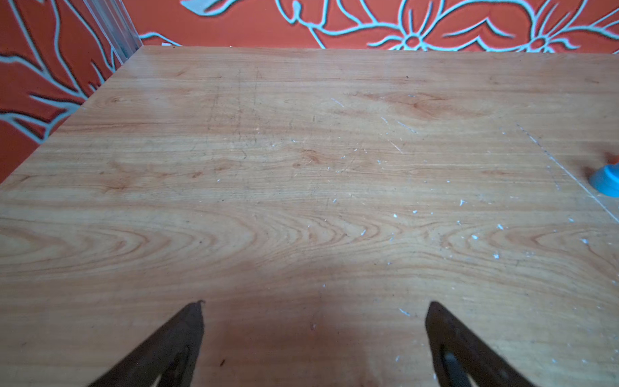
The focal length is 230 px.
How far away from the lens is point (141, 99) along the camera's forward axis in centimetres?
29.5

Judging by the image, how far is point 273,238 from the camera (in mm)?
181

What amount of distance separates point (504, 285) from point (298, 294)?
0.14m

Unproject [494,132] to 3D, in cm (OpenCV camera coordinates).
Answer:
(21.0, -6.5, 25.1)

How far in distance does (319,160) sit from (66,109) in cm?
35.5

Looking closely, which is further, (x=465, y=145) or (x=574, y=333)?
(x=465, y=145)

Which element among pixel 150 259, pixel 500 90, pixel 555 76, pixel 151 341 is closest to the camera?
pixel 151 341

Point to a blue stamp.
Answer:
[613, 179]

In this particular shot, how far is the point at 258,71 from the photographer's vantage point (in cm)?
33.5

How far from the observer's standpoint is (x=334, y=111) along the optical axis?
0.28 metres

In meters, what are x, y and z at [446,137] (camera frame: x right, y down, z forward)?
(0.152, -0.059, 0.248)

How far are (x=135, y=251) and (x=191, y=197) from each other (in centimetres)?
5.4

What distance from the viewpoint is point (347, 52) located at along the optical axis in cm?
37.4

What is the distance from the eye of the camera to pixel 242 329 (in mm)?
146

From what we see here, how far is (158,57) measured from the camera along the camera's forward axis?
1.190 ft

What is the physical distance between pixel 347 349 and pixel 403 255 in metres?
0.07

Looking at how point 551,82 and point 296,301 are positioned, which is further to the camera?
point 551,82

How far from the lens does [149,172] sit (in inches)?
8.71
